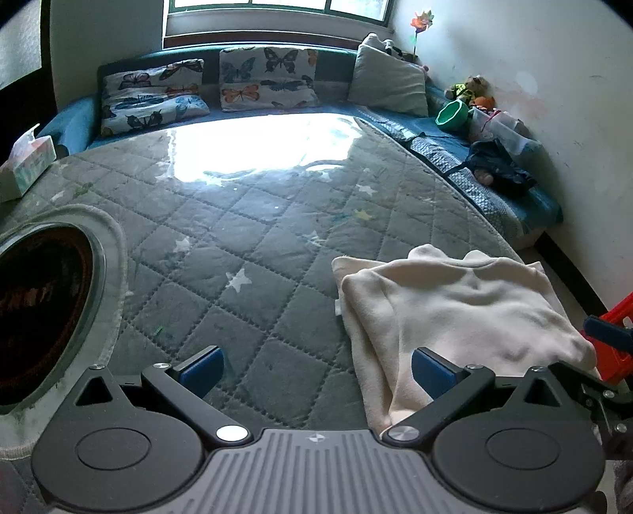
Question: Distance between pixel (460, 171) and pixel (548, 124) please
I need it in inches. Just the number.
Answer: 34.5

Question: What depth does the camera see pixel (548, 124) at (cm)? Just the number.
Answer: 123.8

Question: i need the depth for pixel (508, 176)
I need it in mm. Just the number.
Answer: 1169

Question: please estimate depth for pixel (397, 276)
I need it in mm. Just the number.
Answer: 225

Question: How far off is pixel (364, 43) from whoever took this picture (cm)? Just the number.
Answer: 167.5

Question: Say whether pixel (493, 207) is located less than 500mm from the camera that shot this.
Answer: no

